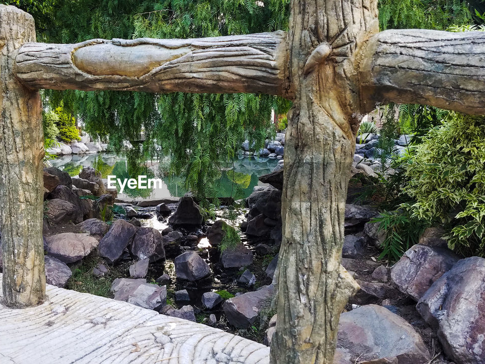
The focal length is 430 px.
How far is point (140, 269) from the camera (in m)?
5.37
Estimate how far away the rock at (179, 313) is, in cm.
424.6
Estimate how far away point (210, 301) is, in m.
4.62
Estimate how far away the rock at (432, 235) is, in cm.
392.6
